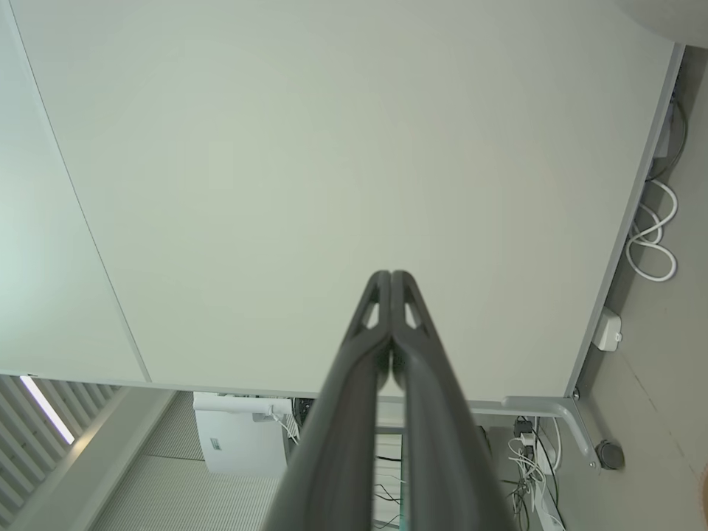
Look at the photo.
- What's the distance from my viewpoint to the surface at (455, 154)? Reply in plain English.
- Along the camera's viewing axis, the surface at (455, 154) is 669 millimetres out.
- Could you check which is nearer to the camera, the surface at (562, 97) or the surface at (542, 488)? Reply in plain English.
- Checking the surface at (562, 97) against the surface at (542, 488), the one with less depth is the surface at (562, 97).
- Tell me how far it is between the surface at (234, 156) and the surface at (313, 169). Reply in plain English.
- The real-world distance between the surface at (234, 156) and the surface at (313, 169) is approximately 155 millimetres.
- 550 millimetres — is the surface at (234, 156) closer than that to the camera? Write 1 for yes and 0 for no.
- 0
